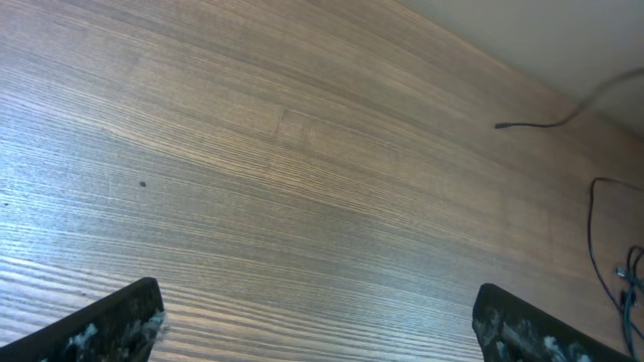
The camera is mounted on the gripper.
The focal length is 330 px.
What is the depth value of the spot at pixel x=600, y=139? Answer in a sentence. From the lens, the spot at pixel x=600, y=139 is about 70.7 cm away.
At what distance from the camera does the spot at pixel x=555, y=48 appear? Answer in a sentence. Measured from the camera, the spot at pixel x=555, y=48 is 60.8 cm away.
What depth would a depth sensor at the camera report for the spot at pixel x=443, y=43? Answer in a sentence. Judging by eye, the spot at pixel x=443, y=43 is 57.3 cm from the camera.
Work out how far the spot at pixel x=191, y=227 is from the spot at pixel x=600, y=139. Answer in a sentence. The Euclidean distance from the spot at pixel x=191, y=227 to the spot at pixel x=600, y=139 measures 84.5 cm.
Let me know the depth of the spot at pixel x=191, y=227. Answer in a sentence. The distance between the camera and the spot at pixel x=191, y=227 comes out to 31.8 cm.
